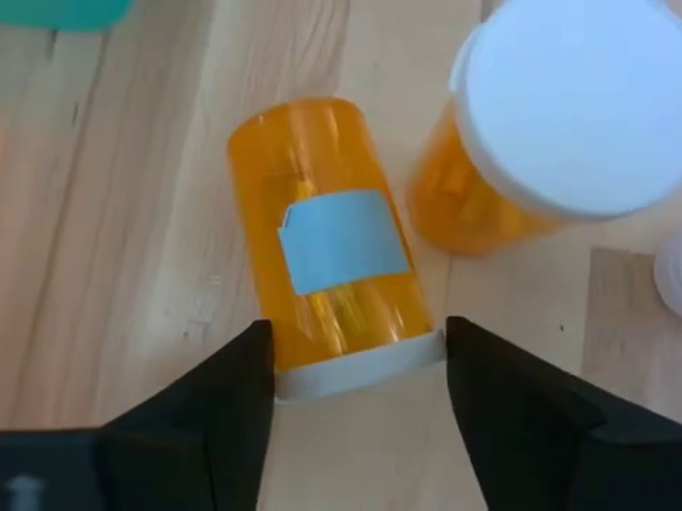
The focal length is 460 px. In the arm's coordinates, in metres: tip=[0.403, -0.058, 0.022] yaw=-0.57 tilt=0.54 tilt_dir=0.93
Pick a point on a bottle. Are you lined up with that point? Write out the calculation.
Bottle: at (357, 335)
Going straight down, the gripper lands at: (357, 340)
Gap right in the image ≈ -0.002 m
Gap up in the image ≈ 0.001 m
Image right, in the arm's axes = (cos(yaw), sin(yaw)) = (cos(-0.57), sin(-0.57)) = (0.842, -0.540)
Image up, in the arm's axes = (-sin(yaw), cos(yaw)) = (0.540, 0.842)
Move = gap right × image right + gap up × image up = -0.002 × (0.842, -0.540) + 0.001 × (0.540, 0.842) = (-0.001, 0.002) m
Target = tip + move = (0.403, -0.058) + (-0.001, 0.002) = (0.402, -0.056) m
Distance to move = √((-0.001)² + 0.002²) = 0.002 m
Lined up (within 0.02 m)? 0.002 < 0.02, so yes
